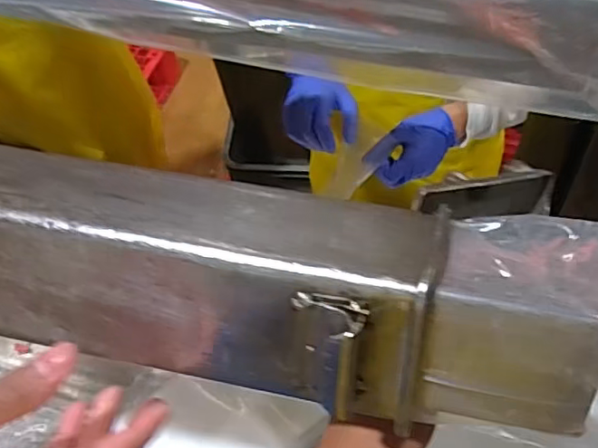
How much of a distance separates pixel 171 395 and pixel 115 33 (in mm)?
513

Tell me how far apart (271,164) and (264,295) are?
1169 millimetres

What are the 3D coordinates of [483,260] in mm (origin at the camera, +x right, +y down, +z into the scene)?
(98, 19, 295)

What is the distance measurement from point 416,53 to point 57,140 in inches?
31.51

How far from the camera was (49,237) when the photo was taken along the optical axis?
31.9 centimetres

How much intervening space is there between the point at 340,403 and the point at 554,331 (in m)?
0.11

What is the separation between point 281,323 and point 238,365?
0.141ft

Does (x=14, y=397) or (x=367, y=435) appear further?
(x=367, y=435)

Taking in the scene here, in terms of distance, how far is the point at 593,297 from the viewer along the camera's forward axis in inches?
10.26

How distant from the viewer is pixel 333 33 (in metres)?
0.49

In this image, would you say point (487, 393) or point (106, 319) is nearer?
point (487, 393)

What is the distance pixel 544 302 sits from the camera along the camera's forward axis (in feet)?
0.85

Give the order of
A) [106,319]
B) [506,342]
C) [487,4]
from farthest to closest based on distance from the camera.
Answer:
[487,4] → [106,319] → [506,342]

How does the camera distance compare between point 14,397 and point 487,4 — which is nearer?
point 14,397

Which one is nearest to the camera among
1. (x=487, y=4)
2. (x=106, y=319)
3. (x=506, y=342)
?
(x=506, y=342)

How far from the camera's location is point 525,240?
0.998 ft

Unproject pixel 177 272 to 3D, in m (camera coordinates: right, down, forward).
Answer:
(-0.062, 0.026, 0.303)

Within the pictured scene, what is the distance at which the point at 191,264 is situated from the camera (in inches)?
11.70

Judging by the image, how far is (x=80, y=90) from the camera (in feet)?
3.54

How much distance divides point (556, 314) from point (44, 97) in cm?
98.8

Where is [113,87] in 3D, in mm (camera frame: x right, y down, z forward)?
(-344, -254, 1144)

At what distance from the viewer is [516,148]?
124.9 centimetres

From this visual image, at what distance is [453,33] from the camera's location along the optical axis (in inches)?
17.94
